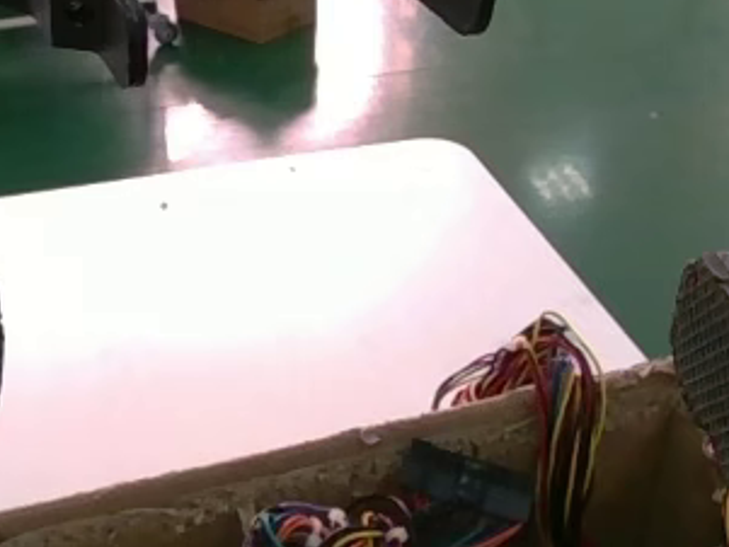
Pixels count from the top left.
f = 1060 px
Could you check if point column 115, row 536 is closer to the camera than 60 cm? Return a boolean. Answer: true
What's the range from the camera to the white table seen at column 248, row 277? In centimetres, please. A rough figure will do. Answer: I'd estimate 92 cm.
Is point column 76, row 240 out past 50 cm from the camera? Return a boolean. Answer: true
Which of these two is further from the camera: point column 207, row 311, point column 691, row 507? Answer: That's point column 207, row 311.
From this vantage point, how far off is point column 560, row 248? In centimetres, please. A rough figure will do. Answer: 218 cm or so.
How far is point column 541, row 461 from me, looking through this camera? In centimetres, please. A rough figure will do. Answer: About 43 cm from the camera.
